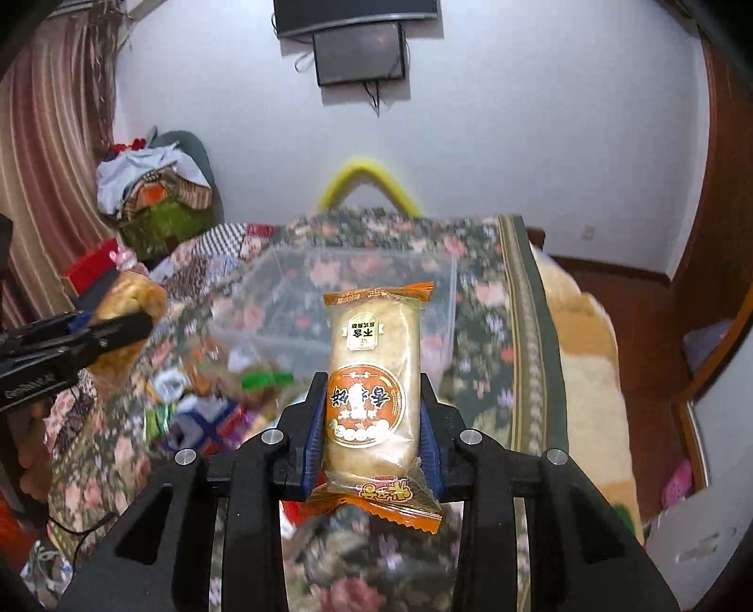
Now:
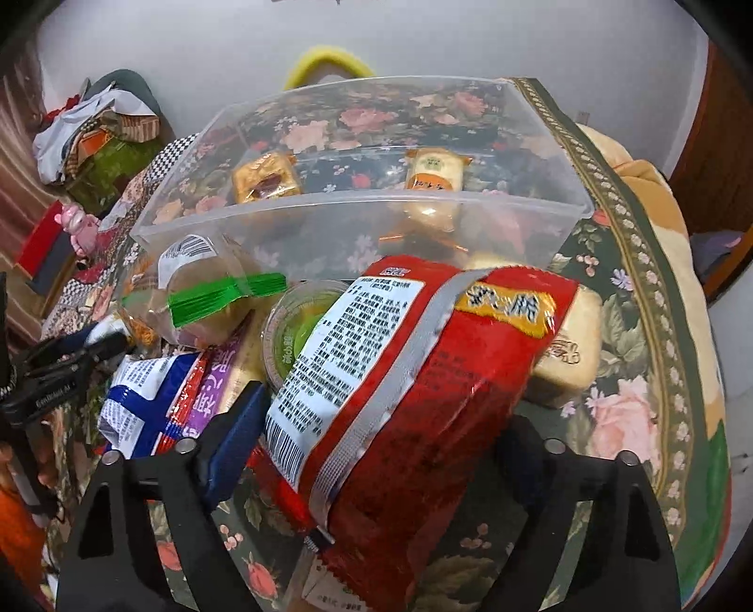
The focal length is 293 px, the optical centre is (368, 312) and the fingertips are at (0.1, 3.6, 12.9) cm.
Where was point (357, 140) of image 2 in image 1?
[357, 282]
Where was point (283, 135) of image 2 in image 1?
[309, 270]
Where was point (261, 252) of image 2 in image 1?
[282, 358]
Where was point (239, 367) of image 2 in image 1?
[262, 416]
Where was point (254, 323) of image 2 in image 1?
[273, 395]
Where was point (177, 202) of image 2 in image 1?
[231, 303]
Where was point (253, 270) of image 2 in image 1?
[277, 369]
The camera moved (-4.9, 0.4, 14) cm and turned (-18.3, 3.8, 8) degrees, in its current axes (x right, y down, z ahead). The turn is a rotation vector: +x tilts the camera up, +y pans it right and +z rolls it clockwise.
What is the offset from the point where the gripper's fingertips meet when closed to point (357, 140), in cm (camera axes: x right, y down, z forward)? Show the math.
In image 1: (357, 282)
Lens distortion: too large to triangulate
Estimated depth ≈ 23.6 cm
Right of the camera ≈ -1.0 cm
Down from the camera ≈ -15.9 cm
From the fingertips = (right, down, depth) - fingertips = (-1.0, -15.9, 23.6) - (0.1, 3.6, 12.9) = (-1.1, -19.5, 10.7) cm
If I closed now, would that point be between the fingertips? no
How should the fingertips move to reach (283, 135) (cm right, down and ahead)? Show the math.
In image 1: (309, 270)
Lens distortion: too large to triangulate
Estimated depth ≈ 23.0 cm
Right of the camera ≈ -8.0 cm
Down from the camera ≈ -16.6 cm
From the fingertips = (right, down, depth) - fingertips = (-8.0, -16.6, 23.0) - (0.1, 3.6, 12.9) = (-8.1, -20.2, 10.1) cm
If I closed now, would that point be between the fingertips? no
